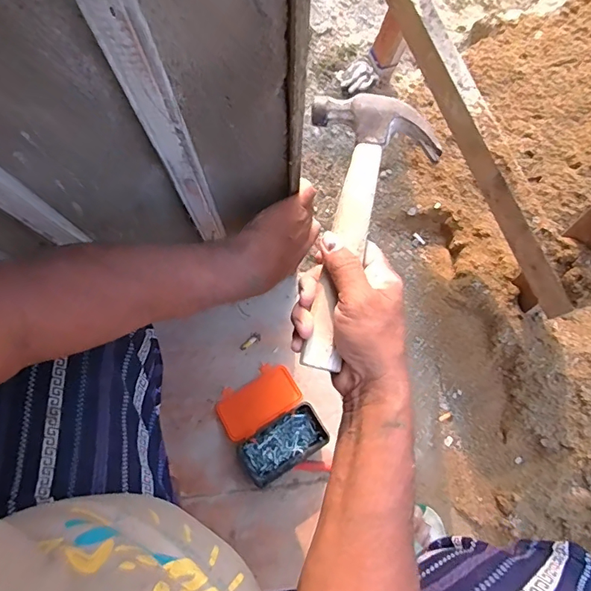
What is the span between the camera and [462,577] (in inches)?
14.54

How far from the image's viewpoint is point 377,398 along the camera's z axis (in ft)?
1.162

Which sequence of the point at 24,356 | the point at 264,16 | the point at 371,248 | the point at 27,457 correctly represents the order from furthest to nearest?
the point at 27,457
the point at 371,248
the point at 24,356
the point at 264,16

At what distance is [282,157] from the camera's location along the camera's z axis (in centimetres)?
46.5

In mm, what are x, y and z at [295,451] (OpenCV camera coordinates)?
(-1, 265, 766)

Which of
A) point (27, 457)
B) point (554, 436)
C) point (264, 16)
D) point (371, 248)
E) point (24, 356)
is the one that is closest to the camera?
point (264, 16)

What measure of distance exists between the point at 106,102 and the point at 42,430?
1.072 feet

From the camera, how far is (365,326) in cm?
34.7

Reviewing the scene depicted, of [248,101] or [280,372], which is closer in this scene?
[248,101]

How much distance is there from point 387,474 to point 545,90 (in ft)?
2.824

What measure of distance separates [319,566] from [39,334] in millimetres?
271

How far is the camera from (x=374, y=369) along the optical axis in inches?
13.87

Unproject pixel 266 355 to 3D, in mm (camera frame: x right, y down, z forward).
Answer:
(-53, 111, 831)

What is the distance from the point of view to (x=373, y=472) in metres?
0.338

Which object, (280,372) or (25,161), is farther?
(280,372)

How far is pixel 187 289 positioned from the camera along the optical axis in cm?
41.0

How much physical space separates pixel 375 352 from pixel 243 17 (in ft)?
0.819

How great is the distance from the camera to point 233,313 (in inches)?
32.69

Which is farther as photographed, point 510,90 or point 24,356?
point 510,90

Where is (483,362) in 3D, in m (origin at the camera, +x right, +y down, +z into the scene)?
(0.332, 0.118, 0.798)

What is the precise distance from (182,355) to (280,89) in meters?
0.558

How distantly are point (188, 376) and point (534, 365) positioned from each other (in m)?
0.589

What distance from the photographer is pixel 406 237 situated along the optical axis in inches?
36.27
